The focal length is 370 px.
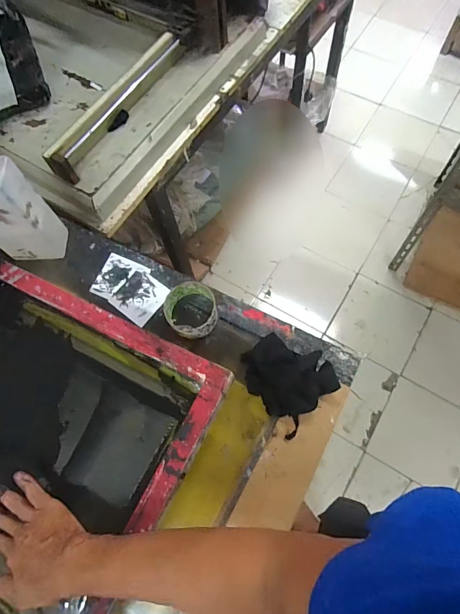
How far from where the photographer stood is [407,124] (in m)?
1.70

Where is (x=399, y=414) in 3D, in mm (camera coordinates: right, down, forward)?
(588, 371, 1295)

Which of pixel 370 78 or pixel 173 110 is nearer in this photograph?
pixel 173 110

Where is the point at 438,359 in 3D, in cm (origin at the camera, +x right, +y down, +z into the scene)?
(75.8, 19.0, 135.9)

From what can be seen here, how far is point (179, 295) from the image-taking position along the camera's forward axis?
62.0cm

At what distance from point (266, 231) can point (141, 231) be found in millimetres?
501

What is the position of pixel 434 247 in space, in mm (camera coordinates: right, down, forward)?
(817, -236, 1492)

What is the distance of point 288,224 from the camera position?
4.998 feet

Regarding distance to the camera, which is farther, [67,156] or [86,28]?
[86,28]

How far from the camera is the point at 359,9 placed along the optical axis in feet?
6.61

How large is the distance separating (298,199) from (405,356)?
749mm

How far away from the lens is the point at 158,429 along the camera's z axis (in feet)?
1.69

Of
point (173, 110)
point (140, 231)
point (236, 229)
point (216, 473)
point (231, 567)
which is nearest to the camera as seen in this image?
point (231, 567)

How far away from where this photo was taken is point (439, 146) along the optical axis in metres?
1.67

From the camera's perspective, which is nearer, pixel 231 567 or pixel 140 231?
pixel 231 567

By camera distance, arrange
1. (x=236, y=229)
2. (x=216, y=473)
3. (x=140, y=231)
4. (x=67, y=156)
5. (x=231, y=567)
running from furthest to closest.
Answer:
1. (x=236, y=229)
2. (x=140, y=231)
3. (x=67, y=156)
4. (x=216, y=473)
5. (x=231, y=567)

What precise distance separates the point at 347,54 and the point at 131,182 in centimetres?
188.3

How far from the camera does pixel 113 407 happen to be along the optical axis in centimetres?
53.3

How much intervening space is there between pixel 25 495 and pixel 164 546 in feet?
0.74

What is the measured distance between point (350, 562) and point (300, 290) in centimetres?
127.8

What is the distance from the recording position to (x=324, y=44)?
1.55m

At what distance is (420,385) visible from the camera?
133.2 cm

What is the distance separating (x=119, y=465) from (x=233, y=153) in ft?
4.02
